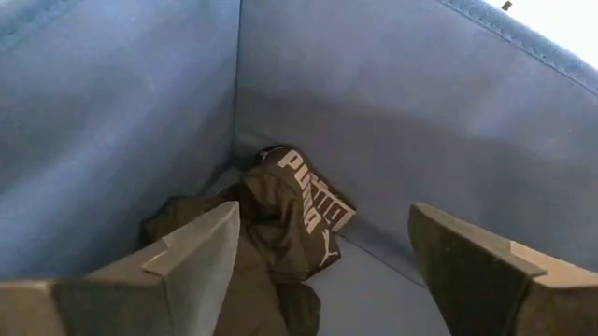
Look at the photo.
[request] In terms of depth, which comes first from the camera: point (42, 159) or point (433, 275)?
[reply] Point (433, 275).
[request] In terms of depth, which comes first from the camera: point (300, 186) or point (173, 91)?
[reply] Point (173, 91).
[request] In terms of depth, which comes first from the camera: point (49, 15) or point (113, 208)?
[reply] Point (49, 15).
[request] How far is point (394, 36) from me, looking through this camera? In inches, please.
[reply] Approximately 6.3 inches.
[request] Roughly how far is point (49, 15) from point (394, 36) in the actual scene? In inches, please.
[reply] Approximately 5.8 inches.
